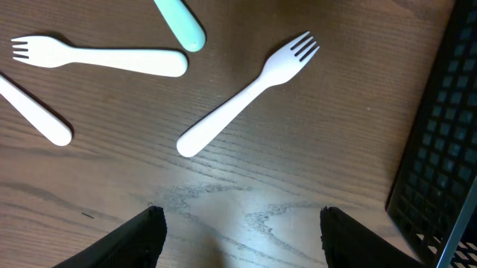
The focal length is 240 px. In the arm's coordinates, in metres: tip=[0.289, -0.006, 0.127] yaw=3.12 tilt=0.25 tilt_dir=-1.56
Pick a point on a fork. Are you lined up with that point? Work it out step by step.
Fork: at (288, 59)
Where the gripper would land: (240, 140)
Gap right in the picture: about 0.040 m
Gap up in the picture: about 0.074 m
Picture right, in the arm's axes = (cos(yaw), sin(yaw)) = (cos(3.12), sin(3.12)) = (-1.000, 0.022)
Picture up, in the arm's axes = (-sin(yaw), cos(yaw)) = (-0.022, -1.000)
Move = gap right * picture right + gap up * picture up = 0.040 * (-1.000, 0.022) + 0.074 * (-0.022, -1.000) = (-0.042, -0.073) m
New position = tip + move = (0.289, -0.006) + (-0.042, -0.073) = (0.247, -0.079) m
Distance to move = sqrt((-0.042)^2 + (-0.073)^2) = 0.084 m
Lined up (within 0.02 m)? 0.084 >= 0.02, so no
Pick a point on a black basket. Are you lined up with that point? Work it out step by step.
Black basket: at (433, 201)
Where the gripper would land: (240, 140)
Gap right in the picture: about 0.148 m
Gap up in the picture: about -0.033 m
Picture right, in the arm's axes = (cos(yaw), sin(yaw)) = (cos(3.12), sin(3.12)) = (-1.000, 0.022)
Picture up, in the arm's axes = (-sin(yaw), cos(yaw)) = (-0.022, -1.000)
Move = gap right * picture right + gap up * picture up = 0.148 * (-1.000, 0.022) + (-0.033) * (-0.022, -1.000) = (-0.147, 0.036) m
New position = tip + move = (0.289, -0.006) + (-0.147, 0.036) = (0.142, 0.030) m
Distance to move = sqrt((-0.147)^2 + 0.036^2) = 0.151 m
Lined up (within 0.02 m)? 0.151 >= 0.02, so no
